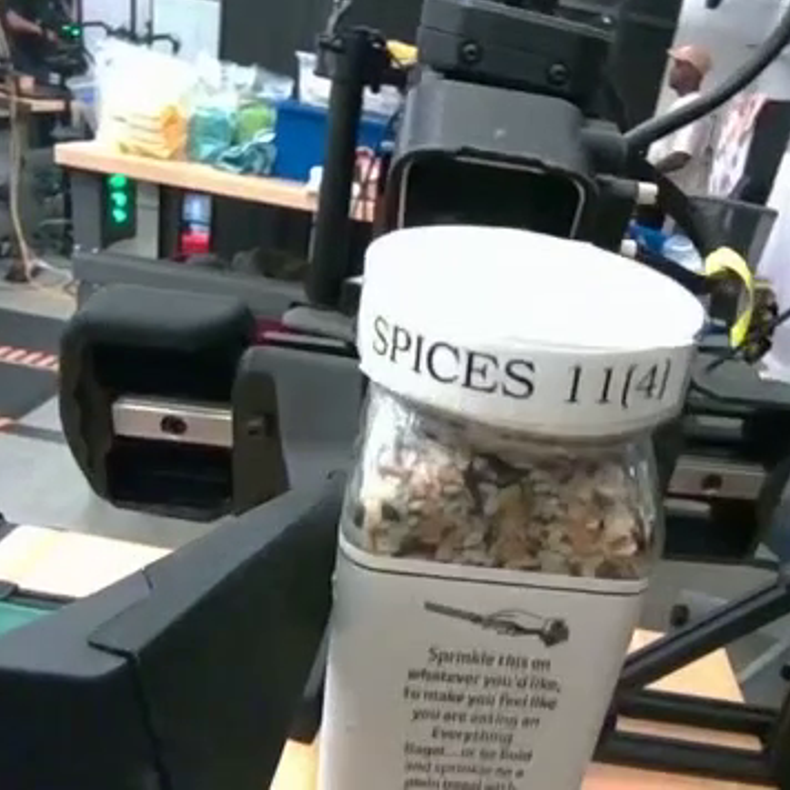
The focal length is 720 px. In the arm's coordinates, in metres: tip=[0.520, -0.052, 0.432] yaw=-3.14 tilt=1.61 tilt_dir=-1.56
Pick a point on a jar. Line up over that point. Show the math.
Jar: at (502, 524)
Spot straight below the gripper: (569, 523)
Gap right in the image ≈ -0.011 m
Gap up in the image ≈ -0.017 m
Image right, in the arm's axes = (cos(yaw), sin(yaw)) = (cos(-3.14), sin(-3.14)) = (-1.000, -0.002)
Image up, in the arm's axes = (-sin(yaw), cos(yaw)) = (0.002, -1.000)
Move = gap right · image right + gap up · image up = -0.011 · (-1.000, -0.002) + (-0.017) · (0.002, -1.000) = (0.011, 0.017) m
Goal = tip + move = (0.520, -0.052) + (0.011, 0.017) = (0.531, -0.035) m
Length of the move = √(0.011² + 0.017²) = 0.02025 m
Lined up to begin with (within 0.02 m)? 0.02025 ≥ 0.02, so no
